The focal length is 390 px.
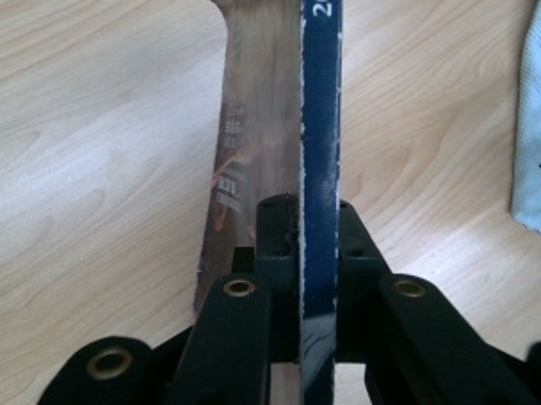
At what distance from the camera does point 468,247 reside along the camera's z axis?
0.329 metres

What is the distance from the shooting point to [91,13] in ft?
0.986

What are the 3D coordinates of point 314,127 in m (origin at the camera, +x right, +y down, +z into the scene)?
(0.008, -0.014, 0.071)

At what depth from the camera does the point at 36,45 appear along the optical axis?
0.957 feet

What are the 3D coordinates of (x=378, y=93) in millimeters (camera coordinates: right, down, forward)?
(92, -93, 331)

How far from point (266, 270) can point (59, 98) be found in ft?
0.924

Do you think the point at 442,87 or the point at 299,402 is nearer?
the point at 299,402

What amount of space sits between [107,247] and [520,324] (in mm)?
344

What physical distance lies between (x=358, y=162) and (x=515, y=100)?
162 mm

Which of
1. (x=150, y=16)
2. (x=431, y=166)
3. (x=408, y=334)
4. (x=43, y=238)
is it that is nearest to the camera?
(x=408, y=334)

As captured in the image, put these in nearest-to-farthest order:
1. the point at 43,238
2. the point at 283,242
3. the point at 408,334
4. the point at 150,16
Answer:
the point at 408,334 → the point at 283,242 → the point at 43,238 → the point at 150,16

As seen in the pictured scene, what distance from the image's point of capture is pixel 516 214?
33.5 centimetres

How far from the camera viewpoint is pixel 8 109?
0.284m

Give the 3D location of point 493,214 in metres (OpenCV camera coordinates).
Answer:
(0.193, 0.010, 0.336)

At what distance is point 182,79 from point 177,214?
4.27 inches

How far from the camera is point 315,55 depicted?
0.228ft

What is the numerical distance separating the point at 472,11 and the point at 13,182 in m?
0.414

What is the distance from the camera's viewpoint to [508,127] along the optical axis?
347mm

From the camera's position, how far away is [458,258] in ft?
1.072

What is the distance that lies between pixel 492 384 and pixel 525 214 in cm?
34.3

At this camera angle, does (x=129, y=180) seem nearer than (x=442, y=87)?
Yes

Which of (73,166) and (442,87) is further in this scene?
(442,87)

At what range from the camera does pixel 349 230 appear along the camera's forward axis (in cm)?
9.2
